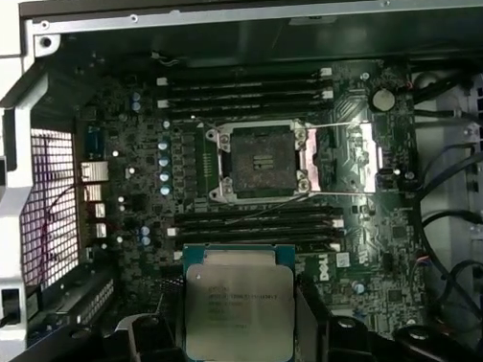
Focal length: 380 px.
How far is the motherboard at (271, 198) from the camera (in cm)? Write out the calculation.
Physical span ≈ 29.4 cm
Edge pixels: (86, 200), (411, 197)
Span in the image = √((411 − 86)² + (200 − 197)²) = 325 px
Distance from the camera = focal length × physical span / span in the image = 380 × 29.4 / 325 = 34.4 cm
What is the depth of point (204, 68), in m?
0.356
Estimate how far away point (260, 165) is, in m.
0.352
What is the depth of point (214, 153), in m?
0.354
